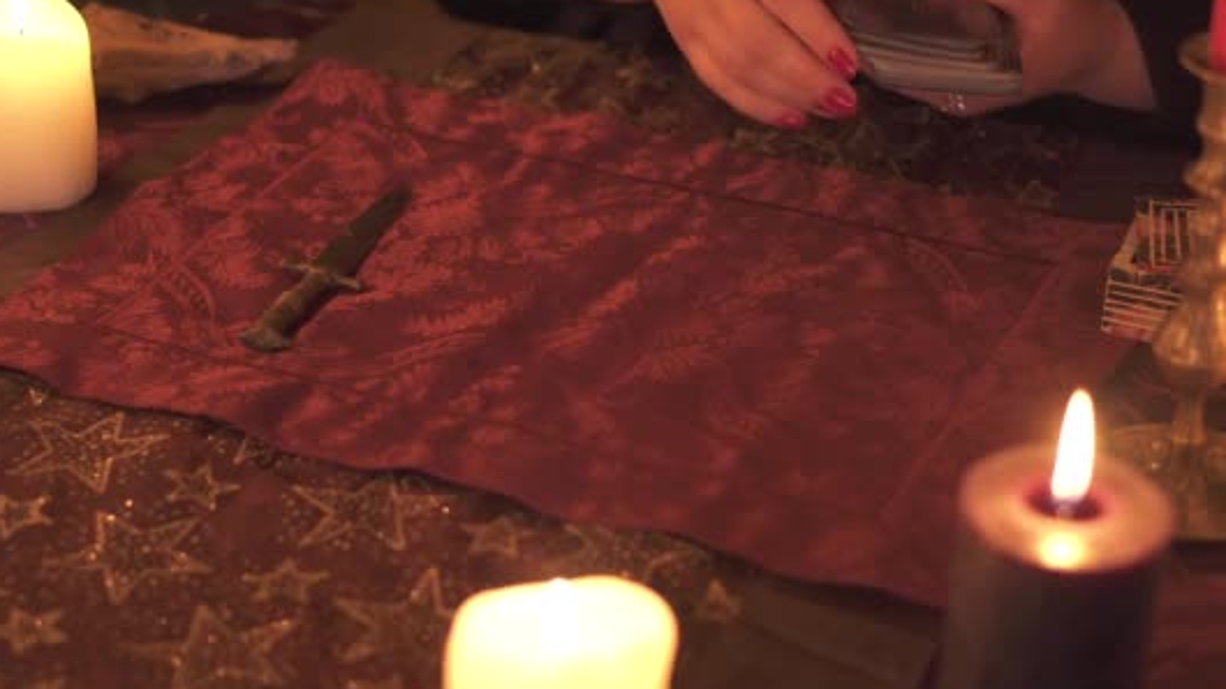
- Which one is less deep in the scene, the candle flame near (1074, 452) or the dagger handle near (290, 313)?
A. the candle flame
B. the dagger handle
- A. the candle flame
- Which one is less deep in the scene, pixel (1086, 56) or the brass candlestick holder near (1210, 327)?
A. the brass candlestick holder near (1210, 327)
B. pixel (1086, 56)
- A. the brass candlestick holder near (1210, 327)
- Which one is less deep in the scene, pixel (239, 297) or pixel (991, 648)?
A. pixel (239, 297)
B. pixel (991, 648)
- B. pixel (991, 648)
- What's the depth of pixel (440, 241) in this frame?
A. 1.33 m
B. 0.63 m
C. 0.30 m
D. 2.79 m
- A. 1.33 m
